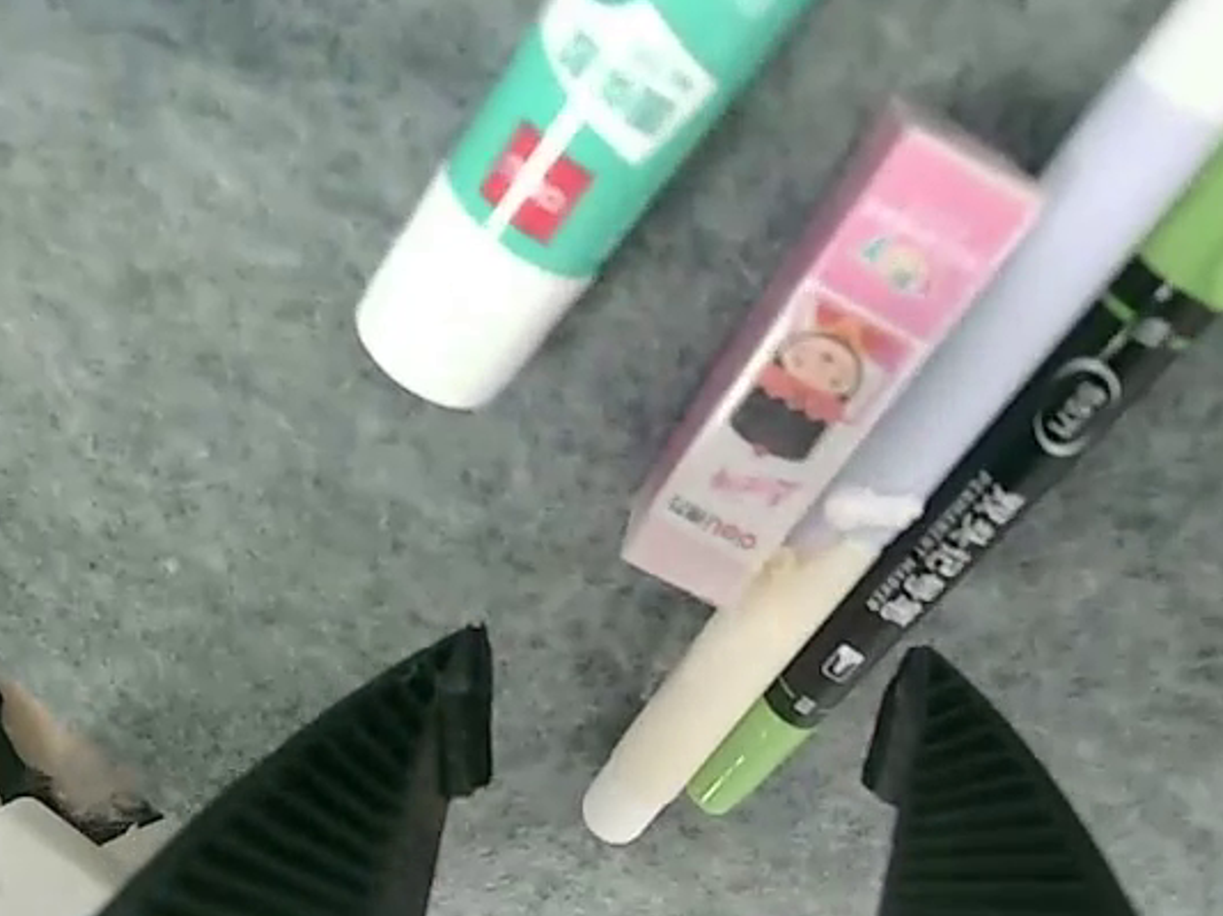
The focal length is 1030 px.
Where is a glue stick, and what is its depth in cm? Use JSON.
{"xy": [581, 157], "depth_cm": 10.2}
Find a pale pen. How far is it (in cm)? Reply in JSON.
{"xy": [923, 455], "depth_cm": 12.3}
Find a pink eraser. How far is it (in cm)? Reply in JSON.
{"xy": [834, 389], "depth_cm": 11.6}
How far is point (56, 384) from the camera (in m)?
0.151
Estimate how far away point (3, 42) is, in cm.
12.5
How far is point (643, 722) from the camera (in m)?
0.161
